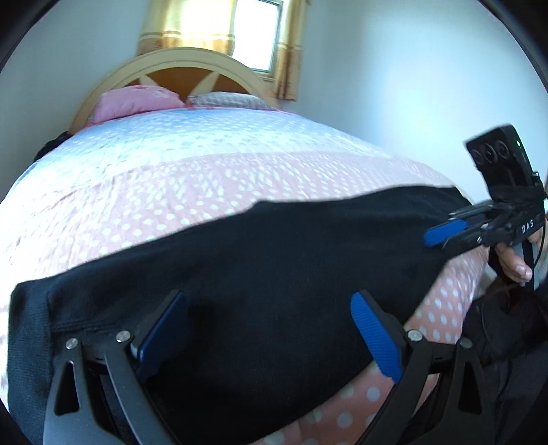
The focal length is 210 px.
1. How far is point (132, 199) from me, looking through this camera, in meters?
0.233 m
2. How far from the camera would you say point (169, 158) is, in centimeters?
35.3 cm
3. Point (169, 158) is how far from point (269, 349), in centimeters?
37.7 cm
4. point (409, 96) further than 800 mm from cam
yes
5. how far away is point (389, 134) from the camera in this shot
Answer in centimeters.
146.9 cm
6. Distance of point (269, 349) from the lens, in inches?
4.3 in
